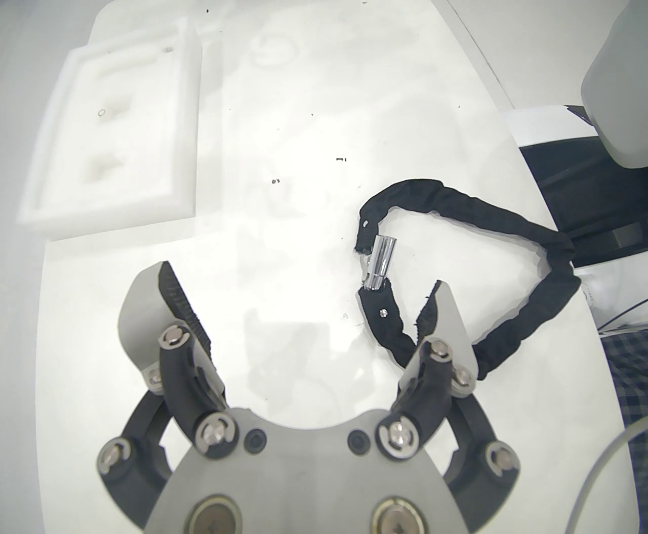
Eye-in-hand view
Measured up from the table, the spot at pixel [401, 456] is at 7.0 inches.
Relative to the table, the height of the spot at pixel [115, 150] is 1.2 inches.
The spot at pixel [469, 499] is 6.7 inches above the table.
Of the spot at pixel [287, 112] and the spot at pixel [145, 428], the spot at pixel [145, 428] is higher.
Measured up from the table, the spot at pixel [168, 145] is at 1.4 inches.
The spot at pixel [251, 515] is 7.3 inches above the table.
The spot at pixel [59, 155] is 1.4 inches above the table.
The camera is 9.5 inches above the table.
